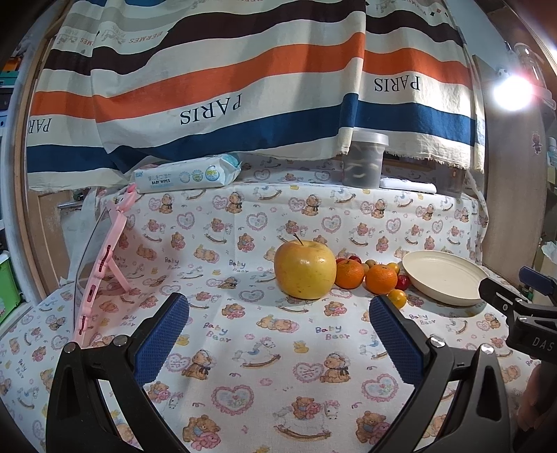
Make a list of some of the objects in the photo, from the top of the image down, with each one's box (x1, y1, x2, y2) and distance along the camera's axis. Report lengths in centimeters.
- clear plastic container: [342, 128, 389, 188]; 36.1 cm
- baby wipes pack: [134, 154, 241, 193]; 34.2 cm
- clear plastic container: [436, 164, 466, 198]; 37.0 cm
- yellow apple: [274, 239, 336, 300]; 26.6 cm
- beige plate: [402, 251, 487, 306]; 29.8 cm
- orange fruit: [335, 260, 365, 289]; 30.0 cm
- orange fruit: [365, 264, 398, 294]; 28.0 cm
- small red fruit: [395, 275, 411, 291]; 29.0 cm
- small yellow fruit: [387, 289, 407, 310]; 24.4 cm

